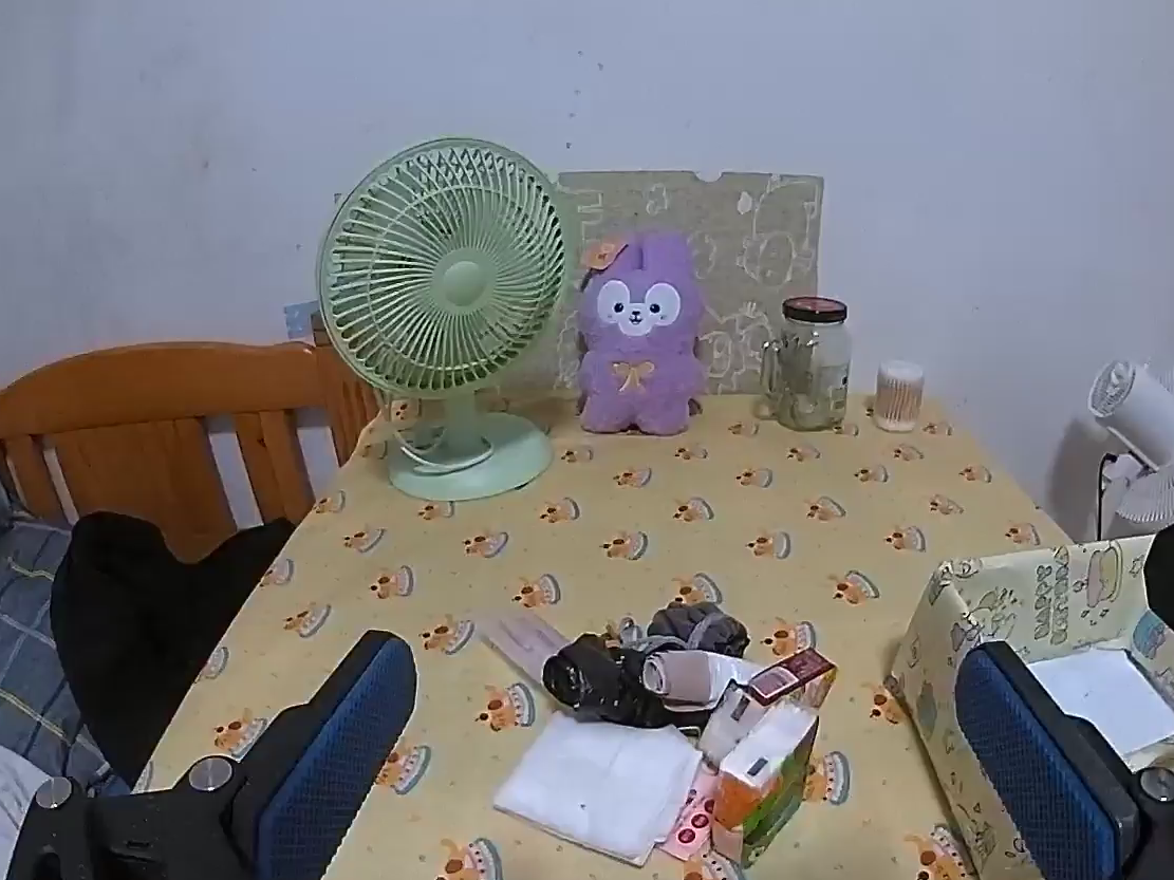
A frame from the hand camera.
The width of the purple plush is 12.8 cm.
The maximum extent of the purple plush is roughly 22.7 cm.
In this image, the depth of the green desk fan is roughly 45.6 cm.
